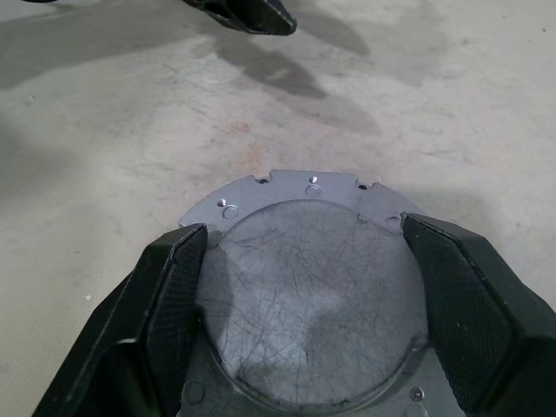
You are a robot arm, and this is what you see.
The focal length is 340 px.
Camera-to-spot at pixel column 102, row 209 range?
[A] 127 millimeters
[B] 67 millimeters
A

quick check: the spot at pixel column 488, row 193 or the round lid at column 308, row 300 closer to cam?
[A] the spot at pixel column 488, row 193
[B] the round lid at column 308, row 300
B

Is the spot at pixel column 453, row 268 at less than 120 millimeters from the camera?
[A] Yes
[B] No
A

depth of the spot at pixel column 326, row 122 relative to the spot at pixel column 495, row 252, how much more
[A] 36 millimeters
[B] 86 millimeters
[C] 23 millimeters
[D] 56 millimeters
B

